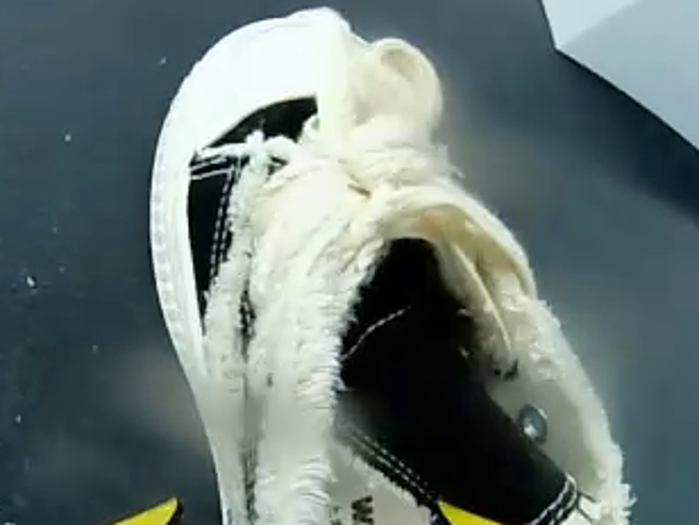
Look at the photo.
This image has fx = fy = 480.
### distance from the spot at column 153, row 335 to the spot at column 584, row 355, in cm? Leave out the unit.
21.4

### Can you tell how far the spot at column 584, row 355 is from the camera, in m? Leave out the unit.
0.237

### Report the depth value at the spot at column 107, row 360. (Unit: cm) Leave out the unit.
13.8

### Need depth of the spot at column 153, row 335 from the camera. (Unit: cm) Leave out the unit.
14.6

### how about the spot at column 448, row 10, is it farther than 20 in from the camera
No

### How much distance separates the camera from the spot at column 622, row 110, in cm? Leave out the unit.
31.4

